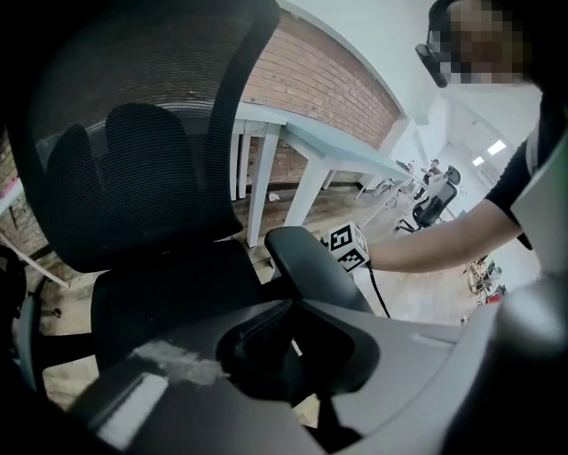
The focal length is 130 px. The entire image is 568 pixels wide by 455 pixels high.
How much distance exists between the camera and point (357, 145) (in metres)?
0.516

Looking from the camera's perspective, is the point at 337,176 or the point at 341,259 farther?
the point at 337,176

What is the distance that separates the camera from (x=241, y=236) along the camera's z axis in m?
0.920

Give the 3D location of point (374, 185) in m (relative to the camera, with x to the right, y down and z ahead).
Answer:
(1.539, -0.870, 2.094)

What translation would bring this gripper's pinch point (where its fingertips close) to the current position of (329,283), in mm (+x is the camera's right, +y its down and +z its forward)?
(48, 14, 60)

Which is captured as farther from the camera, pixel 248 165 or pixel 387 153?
pixel 387 153

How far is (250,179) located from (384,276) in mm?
1558

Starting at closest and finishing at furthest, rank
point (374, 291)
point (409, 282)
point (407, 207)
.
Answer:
1. point (374, 291)
2. point (409, 282)
3. point (407, 207)

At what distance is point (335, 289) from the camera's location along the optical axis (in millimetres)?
166

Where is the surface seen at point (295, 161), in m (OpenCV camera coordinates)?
(0.065, -0.696, 1.194)

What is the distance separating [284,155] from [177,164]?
110.4 cm

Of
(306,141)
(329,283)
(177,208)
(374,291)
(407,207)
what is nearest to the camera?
(329,283)

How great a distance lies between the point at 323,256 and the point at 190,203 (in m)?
0.251

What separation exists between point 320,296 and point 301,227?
115 mm

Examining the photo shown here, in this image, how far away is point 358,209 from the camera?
1.682m

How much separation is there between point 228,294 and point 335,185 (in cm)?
194.2

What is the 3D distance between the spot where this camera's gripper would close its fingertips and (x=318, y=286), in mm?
64

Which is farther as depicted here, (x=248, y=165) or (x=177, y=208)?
(x=248, y=165)

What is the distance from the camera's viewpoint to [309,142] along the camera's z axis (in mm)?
317

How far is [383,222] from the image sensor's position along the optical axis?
1.735 m

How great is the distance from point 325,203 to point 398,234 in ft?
4.212

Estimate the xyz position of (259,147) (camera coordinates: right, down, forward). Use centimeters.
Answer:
(-10.2, -30.6, 42.5)

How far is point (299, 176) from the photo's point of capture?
54.17 inches

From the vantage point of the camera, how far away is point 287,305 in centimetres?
9.4

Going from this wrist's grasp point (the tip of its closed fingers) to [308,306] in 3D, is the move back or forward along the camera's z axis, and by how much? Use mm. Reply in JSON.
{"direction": "back", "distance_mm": 20}

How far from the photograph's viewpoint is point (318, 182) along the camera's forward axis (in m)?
0.390

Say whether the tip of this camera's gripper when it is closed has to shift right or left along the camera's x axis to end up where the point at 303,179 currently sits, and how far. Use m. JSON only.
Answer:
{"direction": "right", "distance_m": 0.040}
